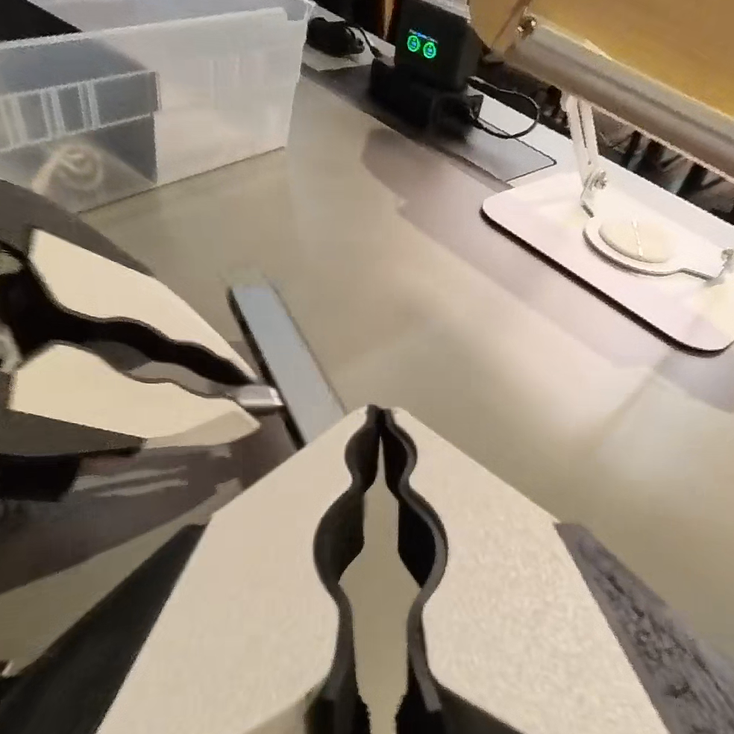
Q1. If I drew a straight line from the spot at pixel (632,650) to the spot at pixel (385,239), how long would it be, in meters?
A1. 0.419 meters

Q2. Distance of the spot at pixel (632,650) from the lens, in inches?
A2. 2.7 inches

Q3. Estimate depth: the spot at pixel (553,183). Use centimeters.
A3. 58.4 centimeters

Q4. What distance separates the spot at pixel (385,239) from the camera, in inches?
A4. 18.4 inches

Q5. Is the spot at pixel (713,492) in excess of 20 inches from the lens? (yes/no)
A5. No

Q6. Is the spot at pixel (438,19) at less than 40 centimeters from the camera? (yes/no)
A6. No

